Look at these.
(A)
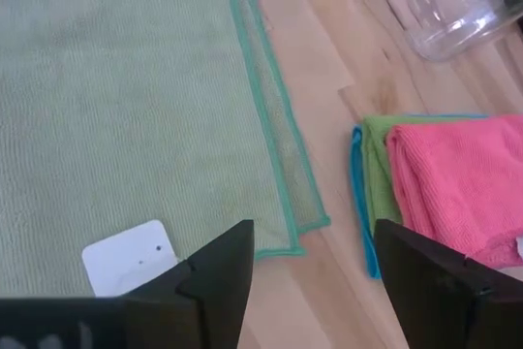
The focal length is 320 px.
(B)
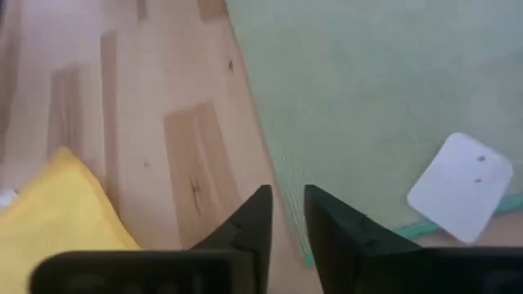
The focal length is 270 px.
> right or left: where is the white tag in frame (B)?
right
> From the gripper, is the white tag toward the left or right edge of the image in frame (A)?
left
